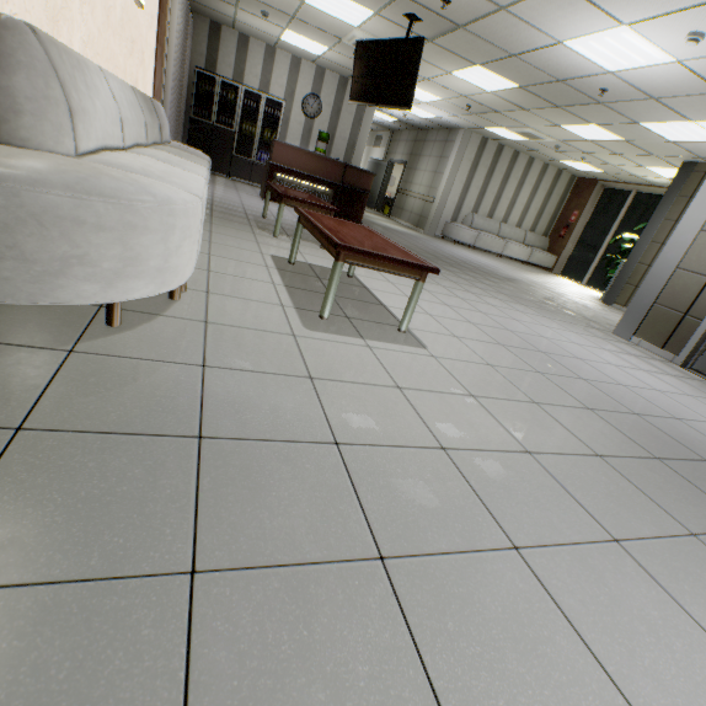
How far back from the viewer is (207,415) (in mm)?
1446

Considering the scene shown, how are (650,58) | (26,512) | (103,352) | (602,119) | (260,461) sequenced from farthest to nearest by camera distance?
1. (602,119)
2. (650,58)
3. (103,352)
4. (260,461)
5. (26,512)

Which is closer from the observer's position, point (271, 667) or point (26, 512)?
point (271, 667)

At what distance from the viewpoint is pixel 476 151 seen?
42.3 ft

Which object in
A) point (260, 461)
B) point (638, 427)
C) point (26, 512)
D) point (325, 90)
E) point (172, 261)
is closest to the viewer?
point (26, 512)

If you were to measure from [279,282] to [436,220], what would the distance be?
11.5 metres

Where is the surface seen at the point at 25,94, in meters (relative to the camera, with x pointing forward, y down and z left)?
(1.66, -1.08, 1.37)

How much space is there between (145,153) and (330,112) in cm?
955

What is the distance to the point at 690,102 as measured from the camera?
592 centimetres

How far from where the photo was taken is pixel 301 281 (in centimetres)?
353

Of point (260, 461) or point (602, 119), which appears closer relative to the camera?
point (260, 461)

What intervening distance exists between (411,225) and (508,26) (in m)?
9.35

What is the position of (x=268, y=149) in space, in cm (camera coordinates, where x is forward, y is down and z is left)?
(1109, -566, 236)

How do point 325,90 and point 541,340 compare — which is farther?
point 325,90

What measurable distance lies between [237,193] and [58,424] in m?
8.06

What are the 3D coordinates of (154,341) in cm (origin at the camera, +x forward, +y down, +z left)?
(182, -5, 92)

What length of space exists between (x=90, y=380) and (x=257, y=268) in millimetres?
2211

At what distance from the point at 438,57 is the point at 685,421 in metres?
7.30

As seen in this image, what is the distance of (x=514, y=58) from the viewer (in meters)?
6.33

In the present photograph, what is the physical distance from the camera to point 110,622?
2.52 feet

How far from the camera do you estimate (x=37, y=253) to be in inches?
55.5

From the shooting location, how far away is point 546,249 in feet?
49.5

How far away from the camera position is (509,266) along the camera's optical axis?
1195cm
